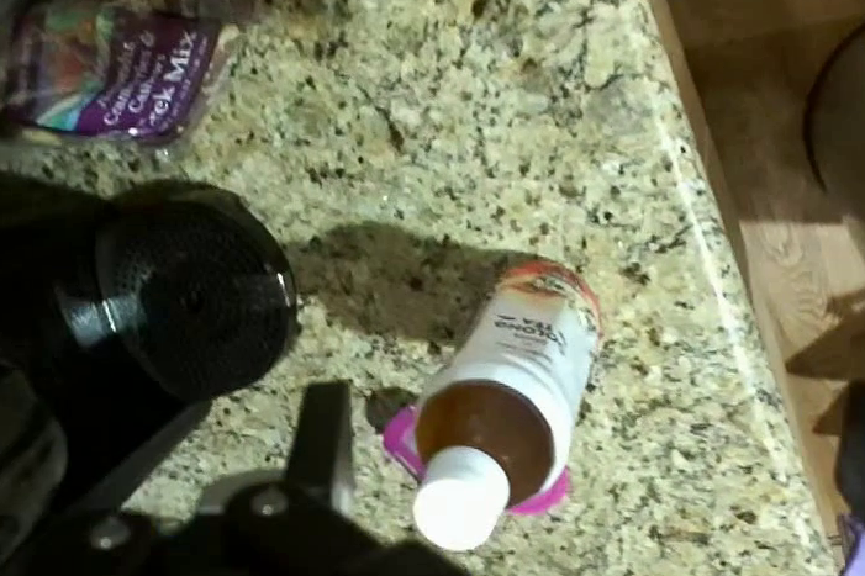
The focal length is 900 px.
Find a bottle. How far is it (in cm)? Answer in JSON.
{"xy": [501, 400], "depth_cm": 35.9}
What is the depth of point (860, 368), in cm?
133.1
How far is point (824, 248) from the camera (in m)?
1.28
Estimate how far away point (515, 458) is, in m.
0.35
